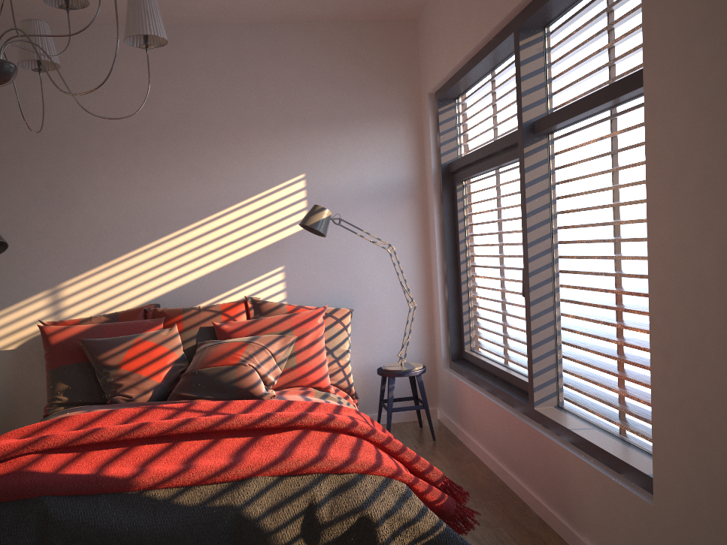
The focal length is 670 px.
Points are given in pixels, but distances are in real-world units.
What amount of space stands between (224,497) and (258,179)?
2.71 metres

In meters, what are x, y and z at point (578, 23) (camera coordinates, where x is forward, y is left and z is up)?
(2.87, -0.90, 1.04)

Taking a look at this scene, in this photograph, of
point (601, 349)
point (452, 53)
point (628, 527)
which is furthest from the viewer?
point (452, 53)

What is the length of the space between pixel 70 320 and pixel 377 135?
2459 millimetres

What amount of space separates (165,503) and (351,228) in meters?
2.72

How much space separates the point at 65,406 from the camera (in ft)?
12.5

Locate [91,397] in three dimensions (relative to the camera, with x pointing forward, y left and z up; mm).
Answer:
(3835, 1590, -730)

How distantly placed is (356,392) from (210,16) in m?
2.79

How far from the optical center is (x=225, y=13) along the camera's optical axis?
4.49m

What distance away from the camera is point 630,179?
2.53 metres

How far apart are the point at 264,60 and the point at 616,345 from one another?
3.19m

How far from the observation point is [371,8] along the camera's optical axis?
459cm

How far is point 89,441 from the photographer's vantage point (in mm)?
2675

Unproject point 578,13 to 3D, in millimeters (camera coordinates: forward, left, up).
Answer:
(2860, -899, 1084)

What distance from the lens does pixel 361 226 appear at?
4844 millimetres

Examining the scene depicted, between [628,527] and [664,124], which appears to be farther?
[628,527]

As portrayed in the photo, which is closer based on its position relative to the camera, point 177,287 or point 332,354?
point 332,354

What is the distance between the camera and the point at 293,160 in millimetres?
4761

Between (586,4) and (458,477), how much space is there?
2438 mm

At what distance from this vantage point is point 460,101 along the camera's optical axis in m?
4.55

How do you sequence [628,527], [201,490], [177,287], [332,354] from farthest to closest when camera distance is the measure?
[177,287] > [332,354] > [201,490] > [628,527]

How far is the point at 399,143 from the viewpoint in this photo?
487 centimetres

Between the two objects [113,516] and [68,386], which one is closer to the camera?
[113,516]
